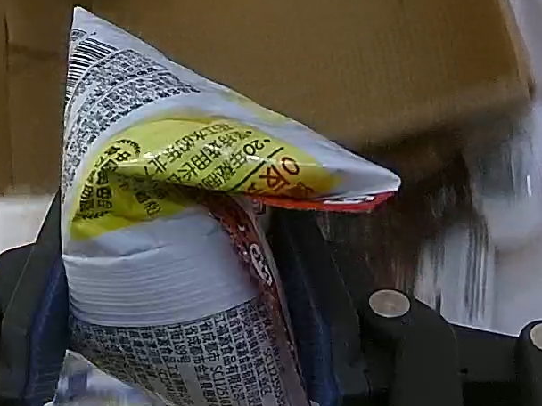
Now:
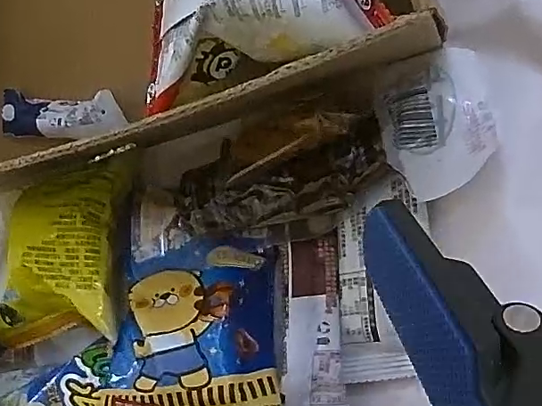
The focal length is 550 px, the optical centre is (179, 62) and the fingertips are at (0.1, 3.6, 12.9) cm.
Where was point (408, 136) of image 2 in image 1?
[490, 185]
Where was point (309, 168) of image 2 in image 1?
[404, 203]
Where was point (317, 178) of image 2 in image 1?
[410, 213]
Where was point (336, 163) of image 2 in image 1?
[429, 201]
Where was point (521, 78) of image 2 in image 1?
out of view
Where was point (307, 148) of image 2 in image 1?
[404, 185]
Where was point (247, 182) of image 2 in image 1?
[348, 211]
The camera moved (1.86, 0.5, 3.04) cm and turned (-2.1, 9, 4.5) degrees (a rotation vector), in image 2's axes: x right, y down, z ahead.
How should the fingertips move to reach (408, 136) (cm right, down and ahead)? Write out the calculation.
In image 1: (490, 185)
Lens distortion: too large to triangulate
Estimated depth ~ 17.9 cm
Right of the camera ~ 8.0 cm
Down from the camera ~ 2.6 cm
Offset = (right, down, depth) - fingertips = (8.0, 2.6, 17.9) - (0.1, 3.6, 12.9) = (7.9, -1.0, 5.0) cm
If I closed now, would that point be between the fingertips? no
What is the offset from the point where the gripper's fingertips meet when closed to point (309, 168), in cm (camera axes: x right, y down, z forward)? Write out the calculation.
In image 1: (404, 203)
Lens distortion: too large to triangulate
Estimated depth ~ 19.3 cm
Right of the camera ~ 4.7 cm
Down from the camera ~ 3.9 cm
Offset = (right, down, depth) - fingertips = (4.7, 3.9, 19.3) - (0.1, 3.6, 12.9) = (4.6, 0.3, 6.4) cm
If I closed now, would that point be between the fingertips? no
